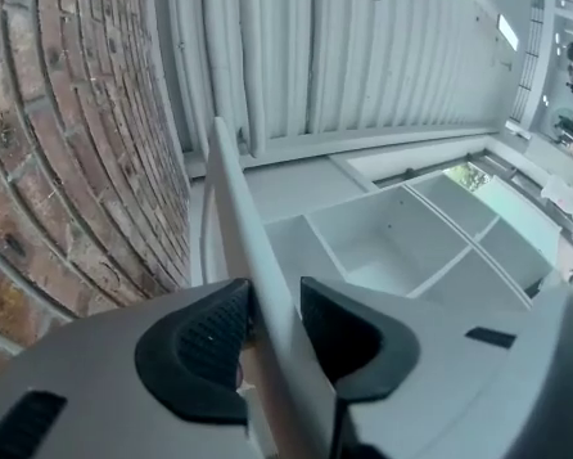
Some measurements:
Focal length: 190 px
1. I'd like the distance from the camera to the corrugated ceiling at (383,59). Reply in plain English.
It's roughly 1152 millimeters from the lens.
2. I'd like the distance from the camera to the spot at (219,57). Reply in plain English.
It's roughly 571 millimeters from the lens.
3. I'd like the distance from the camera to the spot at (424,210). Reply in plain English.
It's roughly 580 millimeters from the lens.
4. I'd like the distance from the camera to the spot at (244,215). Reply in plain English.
It's roughly 136 millimeters from the lens.
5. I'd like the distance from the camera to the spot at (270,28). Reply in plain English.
It's roughly 787 millimeters from the lens.
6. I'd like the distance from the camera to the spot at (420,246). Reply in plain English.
It's roughly 639 millimeters from the lens.
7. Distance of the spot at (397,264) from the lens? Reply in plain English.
Close to 709 millimeters.
